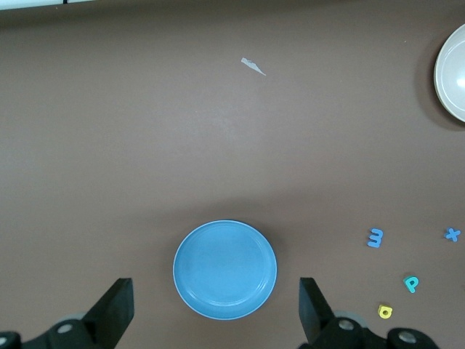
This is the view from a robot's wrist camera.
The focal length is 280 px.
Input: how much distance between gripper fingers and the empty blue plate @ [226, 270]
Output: 408 mm in a straight line.
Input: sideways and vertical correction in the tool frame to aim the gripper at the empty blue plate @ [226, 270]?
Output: The gripper should go 7 mm left and 155 mm down.
